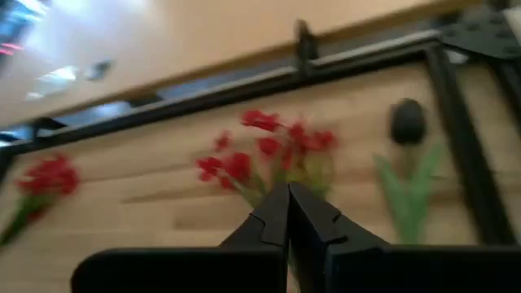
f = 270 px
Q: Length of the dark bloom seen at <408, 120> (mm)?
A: 53 millimetres
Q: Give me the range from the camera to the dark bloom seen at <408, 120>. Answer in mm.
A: 274 millimetres
